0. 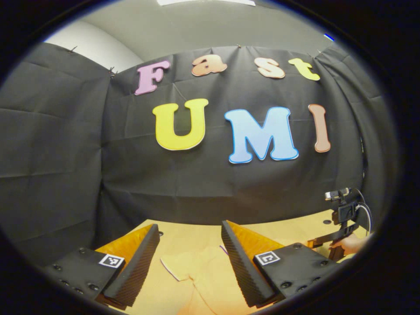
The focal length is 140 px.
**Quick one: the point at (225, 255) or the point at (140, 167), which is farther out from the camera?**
The point at (140, 167)

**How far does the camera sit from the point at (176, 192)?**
74.6 centimetres

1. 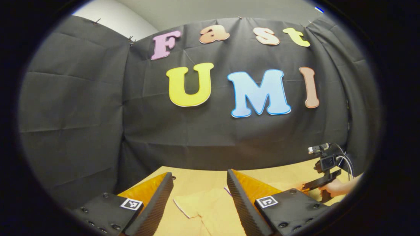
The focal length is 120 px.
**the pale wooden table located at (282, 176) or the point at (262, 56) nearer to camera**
The pale wooden table located at (282, 176)

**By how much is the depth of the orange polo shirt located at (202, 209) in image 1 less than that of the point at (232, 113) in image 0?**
38.3 centimetres

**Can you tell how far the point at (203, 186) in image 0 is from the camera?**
72.8 centimetres

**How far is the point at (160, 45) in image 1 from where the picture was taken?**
85.2 centimetres

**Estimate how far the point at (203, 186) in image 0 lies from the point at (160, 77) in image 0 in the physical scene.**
91.6 centimetres

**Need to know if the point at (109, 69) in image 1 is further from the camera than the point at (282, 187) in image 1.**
Yes

